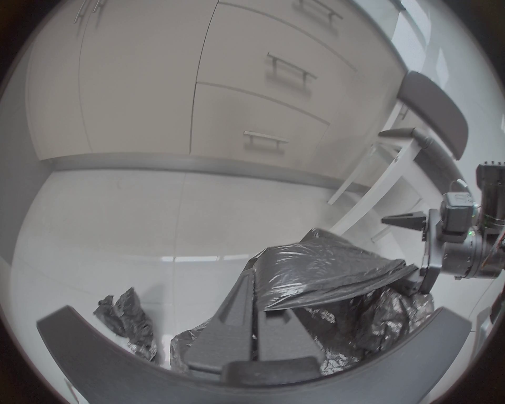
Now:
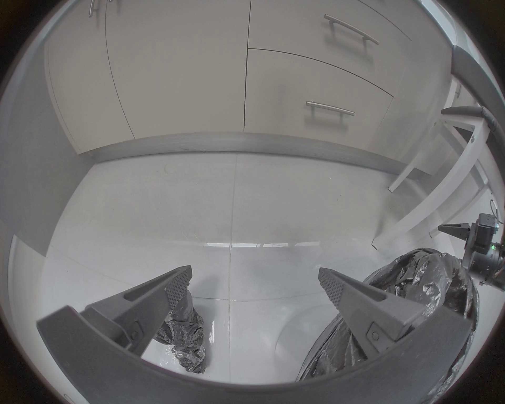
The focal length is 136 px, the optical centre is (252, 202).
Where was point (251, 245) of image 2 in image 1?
[192, 256]
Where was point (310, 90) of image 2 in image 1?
[249, 121]
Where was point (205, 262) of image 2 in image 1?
[152, 272]
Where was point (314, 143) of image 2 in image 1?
[256, 164]
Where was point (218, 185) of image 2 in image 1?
[165, 202]
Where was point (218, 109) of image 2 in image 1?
[168, 134]
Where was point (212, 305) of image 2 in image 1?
[160, 309]
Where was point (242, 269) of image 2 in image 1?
[184, 277]
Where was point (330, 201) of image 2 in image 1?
[266, 216]
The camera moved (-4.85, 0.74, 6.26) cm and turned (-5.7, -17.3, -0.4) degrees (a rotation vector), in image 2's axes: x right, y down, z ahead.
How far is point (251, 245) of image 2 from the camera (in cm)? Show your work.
In image 1: (192, 256)
Lens distortion: too large to triangulate
Depth by eye ≈ 29.3 cm
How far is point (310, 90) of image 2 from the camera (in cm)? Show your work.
In image 1: (249, 121)
Lens distortion: too large to triangulate
Depth by eye ≈ 27.1 cm
